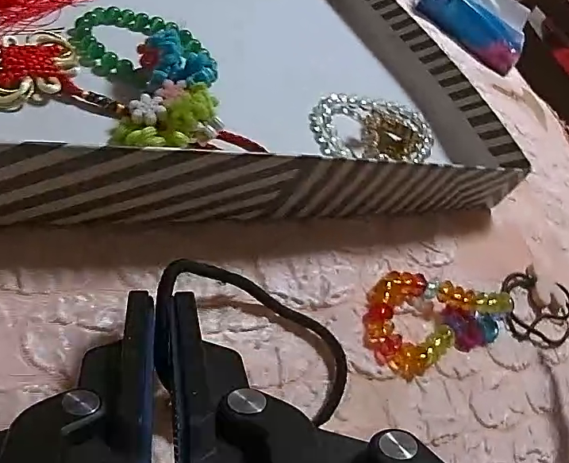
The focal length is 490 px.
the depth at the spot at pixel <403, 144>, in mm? About 248 mm.
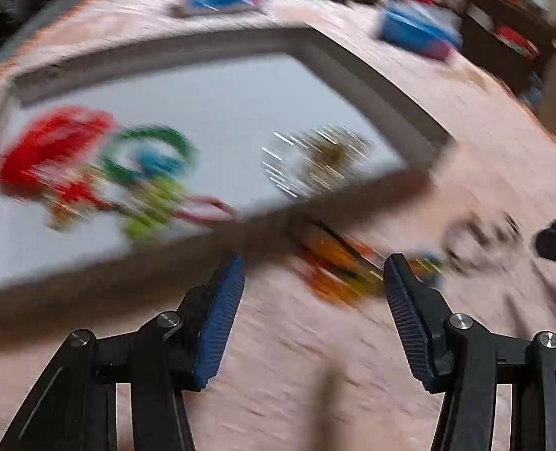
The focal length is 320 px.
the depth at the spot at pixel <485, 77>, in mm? About 398 mm.
